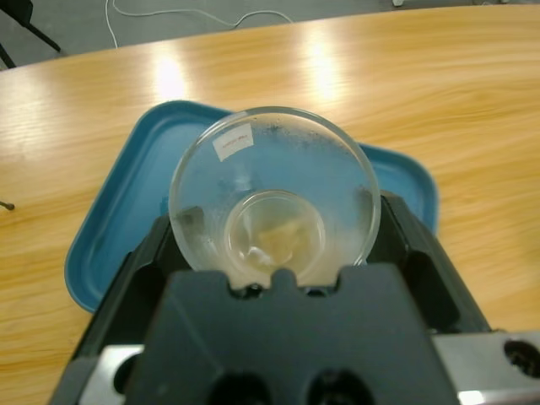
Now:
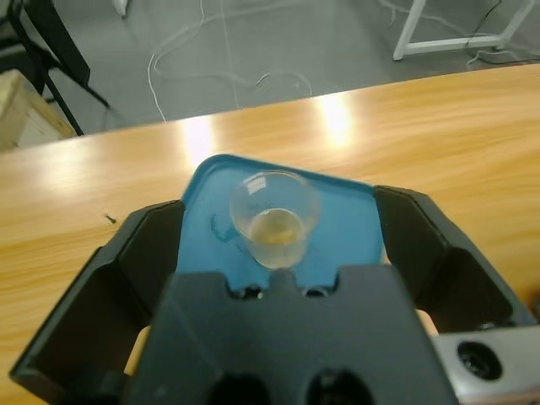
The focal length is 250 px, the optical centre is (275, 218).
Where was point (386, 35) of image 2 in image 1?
out of view
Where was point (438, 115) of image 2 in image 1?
[486, 57]
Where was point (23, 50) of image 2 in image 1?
out of view
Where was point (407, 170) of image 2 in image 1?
[450, 133]
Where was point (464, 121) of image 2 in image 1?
[518, 69]
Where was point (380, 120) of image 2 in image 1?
[410, 58]
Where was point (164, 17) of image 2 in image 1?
out of view
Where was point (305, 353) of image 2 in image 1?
on the gripper
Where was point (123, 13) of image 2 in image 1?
out of view
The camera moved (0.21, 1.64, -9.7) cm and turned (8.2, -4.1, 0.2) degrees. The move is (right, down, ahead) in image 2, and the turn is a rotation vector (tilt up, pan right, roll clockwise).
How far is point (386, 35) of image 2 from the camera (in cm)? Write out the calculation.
In image 1: out of view, so can't triangulate
Depth by eye ≈ 163.5 cm
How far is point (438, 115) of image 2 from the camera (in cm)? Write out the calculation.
In image 1: (486, 57)
Lens distortion: too large to triangulate
Depth by eye ≈ 34.3 cm
